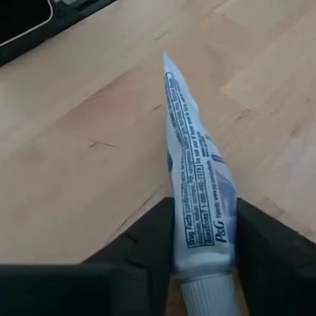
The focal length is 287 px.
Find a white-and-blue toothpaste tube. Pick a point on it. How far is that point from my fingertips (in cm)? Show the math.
Where the fingertips would meet: at (208, 208), depth: about 10.9 cm
White-and-blue toothpaste tube: at (196, 167), depth: about 9.5 cm
Forward = object depth - fingertip depth = 9.5 - 10.9 = -1.4 cm
Right of the fingertips: about -0.5 cm
Down from the fingertips: about -1.6 cm
Straight-line distance = sqrt(forward^2 + right^2 + down^2) = sqrt((-1.4)^2 + (-0.5)^2 + (-1.6)^2) = 2.2 cm
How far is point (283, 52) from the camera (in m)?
0.148
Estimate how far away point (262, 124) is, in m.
0.125
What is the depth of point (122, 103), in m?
0.132
